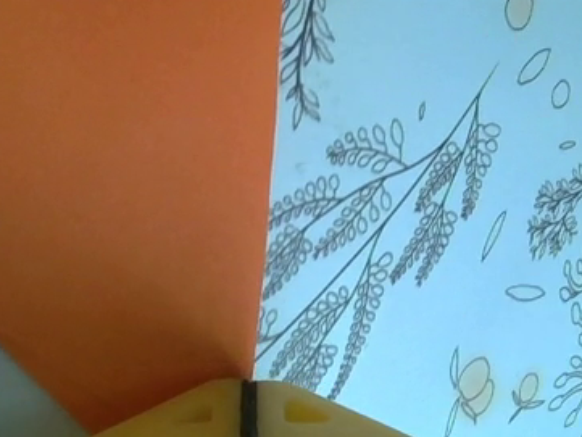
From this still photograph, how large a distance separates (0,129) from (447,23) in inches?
3.03

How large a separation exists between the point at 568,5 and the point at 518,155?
0.108 ft

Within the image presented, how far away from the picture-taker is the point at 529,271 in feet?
0.453

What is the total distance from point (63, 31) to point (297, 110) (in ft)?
0.121

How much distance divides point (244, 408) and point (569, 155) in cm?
9.6

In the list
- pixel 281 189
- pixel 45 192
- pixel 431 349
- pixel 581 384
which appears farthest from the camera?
pixel 581 384

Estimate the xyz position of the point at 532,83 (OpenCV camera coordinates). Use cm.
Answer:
(4.8, -2.7, 12.7)

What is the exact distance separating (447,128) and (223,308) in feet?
0.175

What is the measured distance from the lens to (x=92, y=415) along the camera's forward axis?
83 mm

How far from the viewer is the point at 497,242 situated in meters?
0.130

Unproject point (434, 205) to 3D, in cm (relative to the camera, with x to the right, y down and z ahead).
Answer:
(2.6, -0.2, 11.6)

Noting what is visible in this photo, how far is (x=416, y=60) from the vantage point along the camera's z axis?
10.7 cm

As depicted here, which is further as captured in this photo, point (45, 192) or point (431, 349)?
point (431, 349)

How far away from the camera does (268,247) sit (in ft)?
0.314

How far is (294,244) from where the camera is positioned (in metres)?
0.099

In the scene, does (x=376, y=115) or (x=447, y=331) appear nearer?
(x=376, y=115)

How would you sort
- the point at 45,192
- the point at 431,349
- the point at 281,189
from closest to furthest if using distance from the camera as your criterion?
the point at 45,192 → the point at 281,189 → the point at 431,349

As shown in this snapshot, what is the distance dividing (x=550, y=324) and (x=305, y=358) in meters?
0.070

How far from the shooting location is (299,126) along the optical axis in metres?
0.095

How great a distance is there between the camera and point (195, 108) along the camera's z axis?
82 mm

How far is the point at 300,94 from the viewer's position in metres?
0.094

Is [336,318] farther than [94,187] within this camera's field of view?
Yes

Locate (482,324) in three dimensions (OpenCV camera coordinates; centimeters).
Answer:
(3.8, 2.1, 13.1)
